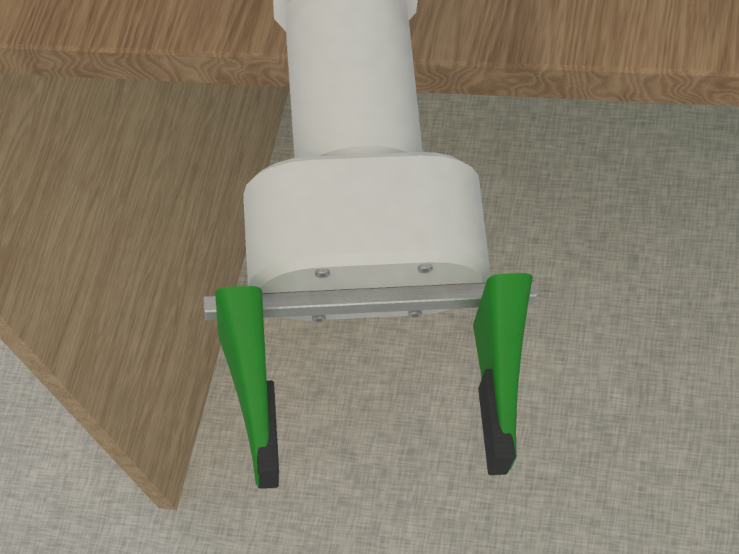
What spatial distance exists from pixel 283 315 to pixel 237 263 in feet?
3.79

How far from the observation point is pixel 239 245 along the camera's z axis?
1.68 meters

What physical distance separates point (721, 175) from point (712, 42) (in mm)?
872

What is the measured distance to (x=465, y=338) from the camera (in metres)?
1.59

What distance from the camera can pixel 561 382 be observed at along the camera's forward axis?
5.065 feet

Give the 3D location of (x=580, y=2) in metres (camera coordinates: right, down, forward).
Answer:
(0.108, -0.141, 0.797)

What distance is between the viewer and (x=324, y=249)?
1.662 ft

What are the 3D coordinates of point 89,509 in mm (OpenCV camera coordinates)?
(-286, 238, 1587)

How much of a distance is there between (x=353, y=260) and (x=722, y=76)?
0.32 metres

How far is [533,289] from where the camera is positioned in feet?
1.74

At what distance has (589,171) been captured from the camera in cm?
165.5

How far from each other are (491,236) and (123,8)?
32.69 inches

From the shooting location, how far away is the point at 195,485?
157.5 centimetres

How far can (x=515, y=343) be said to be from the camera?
50.6 centimetres

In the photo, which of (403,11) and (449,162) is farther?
(403,11)

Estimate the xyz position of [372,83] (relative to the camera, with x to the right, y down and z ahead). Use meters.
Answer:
(0.001, -0.067, 0.538)

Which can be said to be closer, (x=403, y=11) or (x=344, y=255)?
(x=344, y=255)

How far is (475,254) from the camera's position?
1.695ft

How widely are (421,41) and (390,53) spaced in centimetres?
26.4

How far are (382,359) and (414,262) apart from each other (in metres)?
1.09
